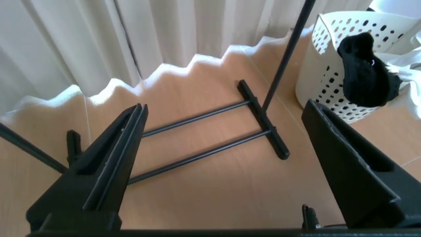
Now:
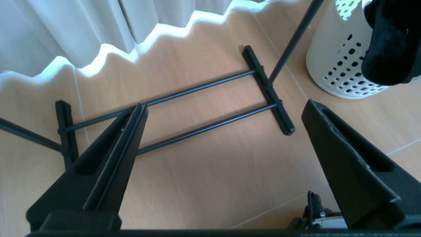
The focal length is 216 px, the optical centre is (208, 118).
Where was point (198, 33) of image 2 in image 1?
[198, 71]
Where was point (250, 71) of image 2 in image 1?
[245, 102]
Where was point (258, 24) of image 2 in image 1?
[252, 63]
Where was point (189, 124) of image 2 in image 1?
[189, 151]
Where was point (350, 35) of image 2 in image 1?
[328, 66]
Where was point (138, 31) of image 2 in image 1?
[144, 69]
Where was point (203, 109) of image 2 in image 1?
[202, 137]
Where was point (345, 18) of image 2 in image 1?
[321, 52]
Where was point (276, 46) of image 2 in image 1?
[268, 80]
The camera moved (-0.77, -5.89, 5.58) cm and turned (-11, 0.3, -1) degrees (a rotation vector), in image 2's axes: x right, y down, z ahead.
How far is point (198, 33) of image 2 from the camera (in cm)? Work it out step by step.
Match in image 1: (198, 71)
Lens distortion: small
Without the rotation = (198, 71) rotated by (11, -0.3, 1) degrees = (197, 25)
Disparity in y = 25 - 33 = -8 px, too small to triangulate
Estimated depth ≈ 95.9 cm
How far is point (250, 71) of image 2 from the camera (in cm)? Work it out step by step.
Match in image 1: (245, 102)
Lens distortion: small
Without the rotation = (245, 102) rotated by (11, -0.3, 1) degrees = (246, 60)
Disparity in y = 60 - 71 = -11 px
Pixels from centre = 60 - 118 = -58 px
Depth = (focal length * move down - pixels from centre * move ahead) / disparity = (216 * (-5.89) - (-58) * 5.58) / (-11) = (-1272.24 - (-323.64)) / (-11) = -948.6 / (-11) = 86.2 cm
